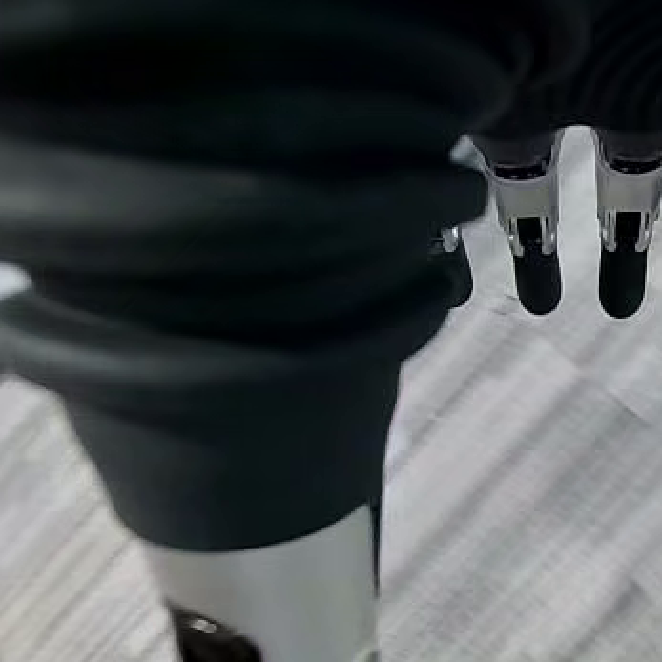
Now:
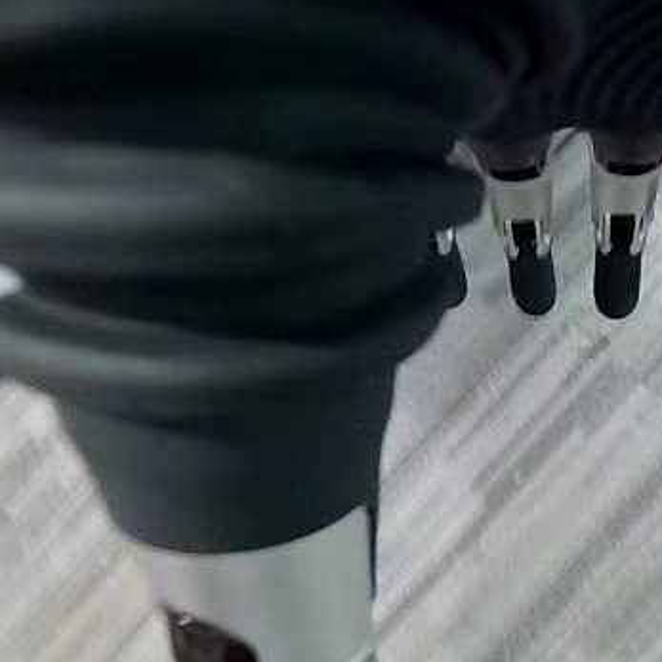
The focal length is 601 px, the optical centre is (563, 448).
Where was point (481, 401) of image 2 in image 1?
hidden
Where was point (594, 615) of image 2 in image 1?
[487, 533]
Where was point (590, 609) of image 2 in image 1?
[484, 528]
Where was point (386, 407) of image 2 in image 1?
on the gripper
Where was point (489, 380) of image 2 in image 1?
hidden
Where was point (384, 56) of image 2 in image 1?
on the gripper
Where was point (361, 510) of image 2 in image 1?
on the gripper
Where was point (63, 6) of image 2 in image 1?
on the gripper
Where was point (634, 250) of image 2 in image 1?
on the gripper
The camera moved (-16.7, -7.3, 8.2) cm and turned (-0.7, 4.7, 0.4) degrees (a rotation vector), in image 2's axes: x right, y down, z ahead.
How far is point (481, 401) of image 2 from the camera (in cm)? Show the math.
Match in image 1: hidden, so can't triangulate
Estimated depth ≈ 65.4 cm
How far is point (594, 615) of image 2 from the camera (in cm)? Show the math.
Match in image 1: (487, 533)
Lens distortion: small
Without the rotation = (487, 533) rotated by (0.7, -4.7, -0.4) degrees = (437, 527)
Shift in x = 437 - 594 = -157 px
Pixels from centre = 437 - 563 = -126 px
Depth = (focal length * move right - pixels from centre * move ahead) / shift = (601 * (-16.7) - (-126) * 8.2) / (-157) = (-10036.7 - (-1033.2)) / (-157) = -9003.5 / (-157) = 57.3 cm
